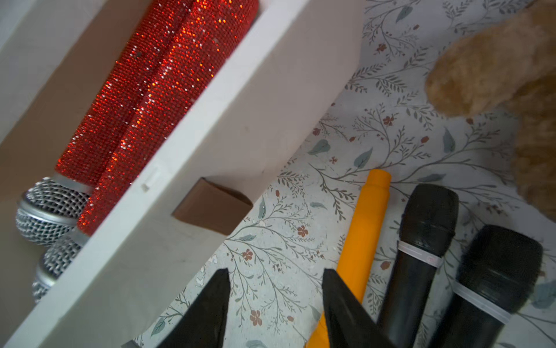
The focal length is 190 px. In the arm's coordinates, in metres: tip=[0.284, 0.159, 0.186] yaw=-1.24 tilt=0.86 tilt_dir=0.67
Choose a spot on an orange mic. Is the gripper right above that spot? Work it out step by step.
Orange mic: pixel (364, 228)
Where the gripper would land: (325, 257)
Offset right in the picture ≈ 0.048 m
Offset up in the picture ≈ 0.031 m
Picture right, in the arm's axes = (cos(yaw), sin(yaw)) = (cos(-1.24), sin(-1.24)) = (0.325, -0.946)
Picture up, in the arm's axes = (-sin(yaw), cos(yaw)) = (0.946, 0.325)
Move = offset right · picture right + offset up · picture up = 0.048 · (0.325, -0.946) + 0.031 · (0.946, 0.325) = (0.045, -0.035) m
Target = tip + move = (0.284, 0.159) + (0.045, -0.035) = (0.329, 0.124) m
Distance to move = √(0.045² + (-0.035)²) = 0.057 m
Lined up (within 0.02 m)? 0.057 ≥ 0.02, so no
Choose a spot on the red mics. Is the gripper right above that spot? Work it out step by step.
Red mics: pixel (168, 91)
Where the gripper would land: (325, 257)
Offset right in the picture ≈ -0.067 m
Offset up in the picture ≈ 0.103 m
Picture right, in the arm's axes = (cos(yaw), sin(yaw)) = (cos(-1.24), sin(-1.24)) = (0.325, -0.946)
Picture up, in the arm's axes = (-sin(yaw), cos(yaw)) = (0.946, 0.325)
Move = offset right · picture right + offset up · picture up = -0.067 · (0.325, -0.946) + 0.103 · (0.946, 0.325) = (0.076, 0.097) m
Target = tip + move = (0.284, 0.159) + (0.076, 0.097) = (0.360, 0.256) m
Distance to move = √(0.076² + 0.097²) = 0.123 m
Lined up (within 0.02 m)? 0.123 ≥ 0.02, so no
